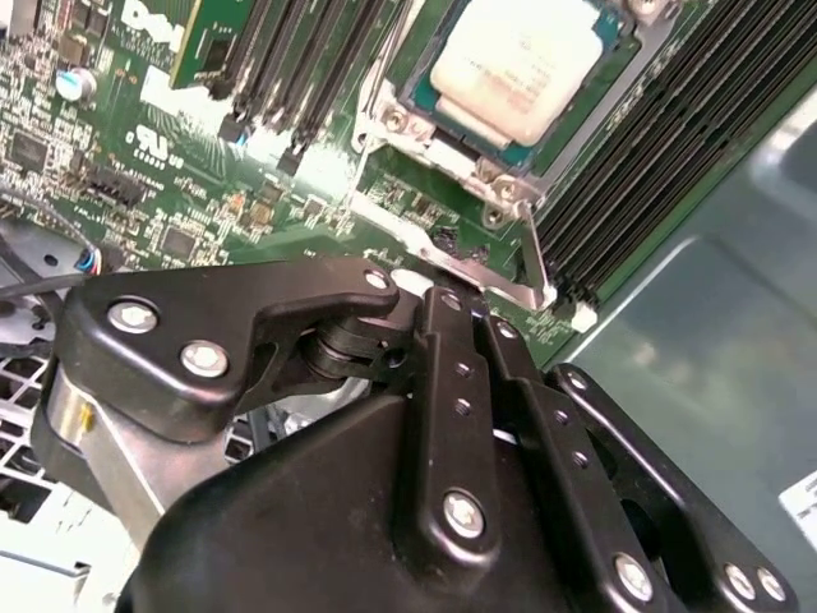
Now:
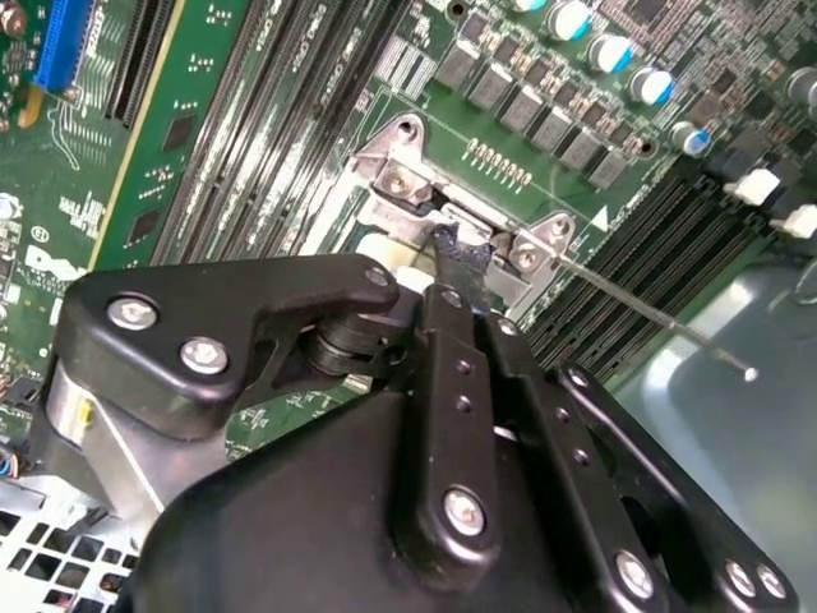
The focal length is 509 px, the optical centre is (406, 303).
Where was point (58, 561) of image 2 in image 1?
hidden
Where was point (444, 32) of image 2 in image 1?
out of view
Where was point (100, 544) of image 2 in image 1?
hidden
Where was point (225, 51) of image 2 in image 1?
out of view
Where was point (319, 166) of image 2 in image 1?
out of view
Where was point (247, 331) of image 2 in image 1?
on the gripper
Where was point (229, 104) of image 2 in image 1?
out of view
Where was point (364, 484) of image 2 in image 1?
on the gripper
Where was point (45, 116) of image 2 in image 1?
out of view
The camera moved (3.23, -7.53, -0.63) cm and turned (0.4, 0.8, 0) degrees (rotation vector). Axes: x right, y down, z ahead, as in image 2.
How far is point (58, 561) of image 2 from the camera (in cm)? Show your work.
Same point in image 1: hidden, so can't triangulate
Estimated depth ≈ 23.7 cm
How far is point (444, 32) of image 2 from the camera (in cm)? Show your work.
Same point in image 1: out of view, so can't triangulate
Estimated depth ≈ 12.8 cm
